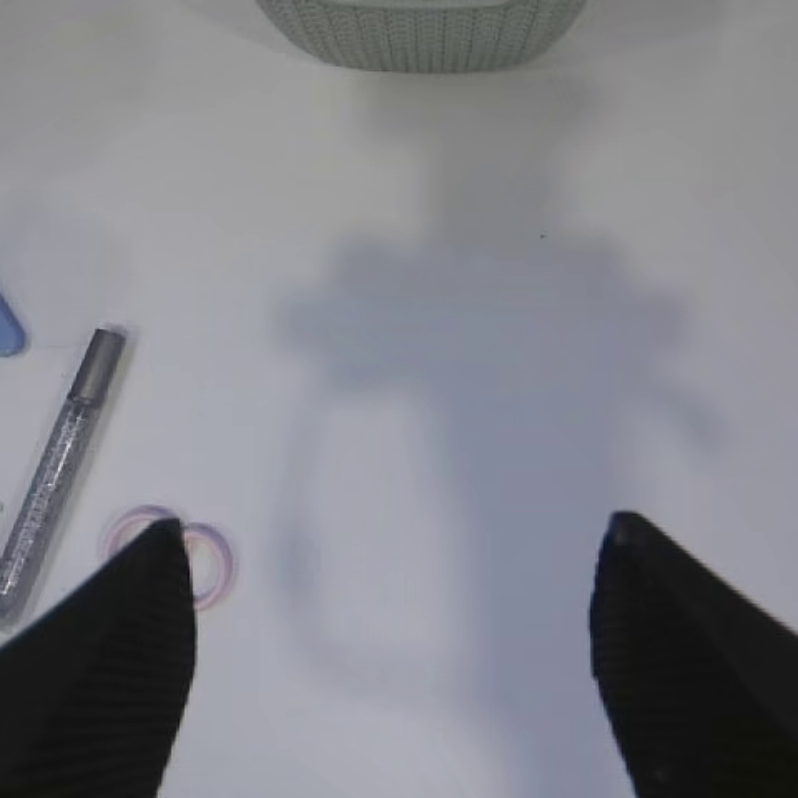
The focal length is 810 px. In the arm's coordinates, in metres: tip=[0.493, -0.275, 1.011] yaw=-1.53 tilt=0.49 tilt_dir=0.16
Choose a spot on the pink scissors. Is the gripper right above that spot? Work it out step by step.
Pink scissors: pixel (223, 557)
Where the gripper would land: (411, 460)
Offset right in the picture ≈ -0.079 m
Offset up in the picture ≈ -0.040 m
Picture right, in the arm's axes = (cos(yaw), sin(yaw)) = (cos(-1.53), sin(-1.53)) = (0.041, -0.999)
Picture up, in the arm's axes = (-sin(yaw), cos(yaw)) = (0.999, 0.041)
Move = offset right × picture right + offset up × picture up = -0.079 × (0.041, -0.999) + (-0.040) × (0.999, 0.041) = (-0.043, 0.077) m
Goal = tip + move = (0.493, -0.275) + (-0.043, 0.077) = (0.450, -0.198) m
Length of the move = √((-0.043)² + 0.077²) = 0.088 m
Lined up (within 0.02 m)? 0.088 ≥ 0.02, so no
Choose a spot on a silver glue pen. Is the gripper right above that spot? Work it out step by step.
Silver glue pen: pixel (52, 482)
Where the gripper would land: (411, 460)
Offset right in the picture ≈ -0.148 m
Offset up in the picture ≈ -0.008 m
Picture right, in the arm's axes = (cos(yaw), sin(yaw)) = (cos(-1.53), sin(-1.53)) = (0.041, -0.999)
Picture up, in the arm's axes = (-sin(yaw), cos(yaw)) = (0.999, 0.041)
Move = offset right × picture right + offset up × picture up = -0.148 × (0.041, -0.999) + (-0.008) × (0.999, 0.041) = (-0.014, 0.148) m
Goal = tip + move = (0.493, -0.275) + (-0.014, 0.148) = (0.479, -0.127) m
Length of the move = √((-0.014)² + 0.148²) = 0.149 m
Lined up (within 0.02 m)? 0.149 ≥ 0.02, so no
